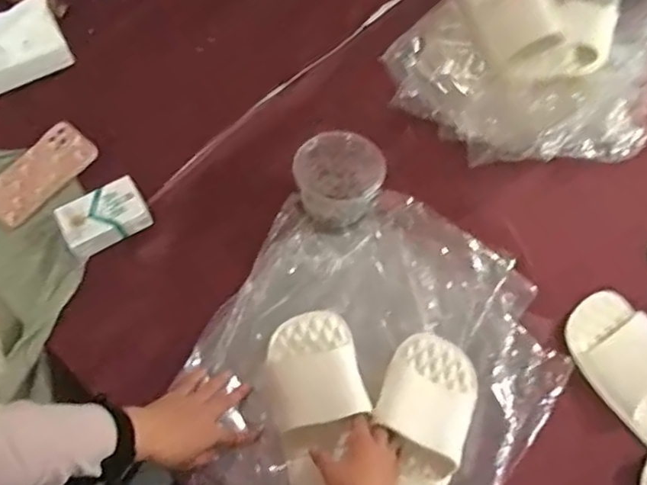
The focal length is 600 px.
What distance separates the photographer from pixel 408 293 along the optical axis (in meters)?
0.760

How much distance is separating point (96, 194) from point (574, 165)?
2.110ft

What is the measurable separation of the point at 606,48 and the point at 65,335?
839 millimetres

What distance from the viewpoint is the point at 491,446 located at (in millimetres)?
708

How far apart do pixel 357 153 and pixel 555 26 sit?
0.332m

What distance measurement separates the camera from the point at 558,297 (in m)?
0.773

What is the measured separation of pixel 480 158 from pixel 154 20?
0.550 m

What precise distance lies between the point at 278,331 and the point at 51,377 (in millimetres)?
295

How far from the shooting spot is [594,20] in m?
0.884

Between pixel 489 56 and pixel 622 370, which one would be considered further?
pixel 489 56

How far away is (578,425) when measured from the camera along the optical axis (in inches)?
28.79

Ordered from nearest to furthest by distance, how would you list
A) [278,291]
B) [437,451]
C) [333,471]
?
[333,471]
[437,451]
[278,291]

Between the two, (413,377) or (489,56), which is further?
(489,56)

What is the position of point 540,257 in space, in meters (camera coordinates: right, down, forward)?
(0.282, 0.019, 0.795)

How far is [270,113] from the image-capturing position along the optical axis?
0.838 meters

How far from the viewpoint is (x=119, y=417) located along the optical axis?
57.1 cm

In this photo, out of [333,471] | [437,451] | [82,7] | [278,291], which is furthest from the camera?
[82,7]

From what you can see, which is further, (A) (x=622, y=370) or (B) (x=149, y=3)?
(B) (x=149, y=3)

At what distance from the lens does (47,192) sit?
0.805 meters

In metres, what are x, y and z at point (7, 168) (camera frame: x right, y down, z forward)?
(-0.438, -0.103, 0.811)

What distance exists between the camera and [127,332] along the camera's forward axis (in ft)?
2.473

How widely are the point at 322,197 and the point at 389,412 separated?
0.280 metres

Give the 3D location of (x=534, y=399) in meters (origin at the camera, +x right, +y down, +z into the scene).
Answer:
(0.249, 0.186, 0.720)
